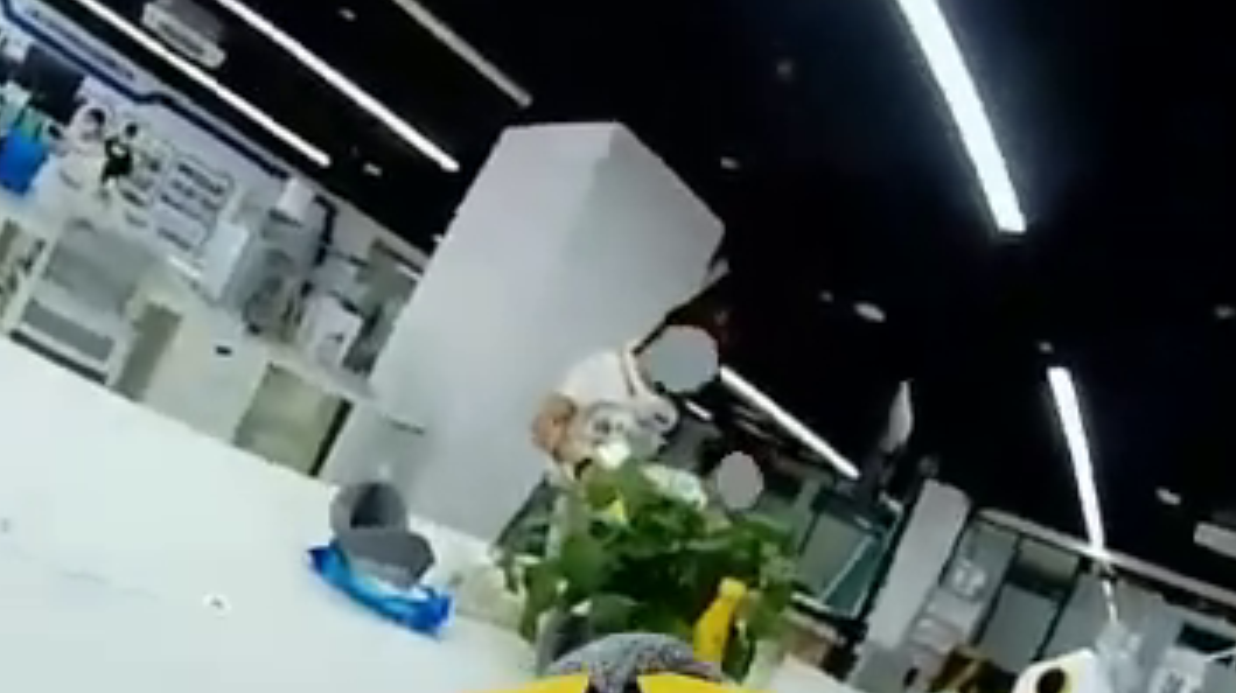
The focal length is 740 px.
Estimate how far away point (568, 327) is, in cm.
378.9
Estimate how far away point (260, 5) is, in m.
4.301
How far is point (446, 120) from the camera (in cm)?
498.1
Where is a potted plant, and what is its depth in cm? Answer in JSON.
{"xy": [646, 551], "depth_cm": 86.7}
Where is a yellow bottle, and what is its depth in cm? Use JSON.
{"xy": [716, 624], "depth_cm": 82.8}
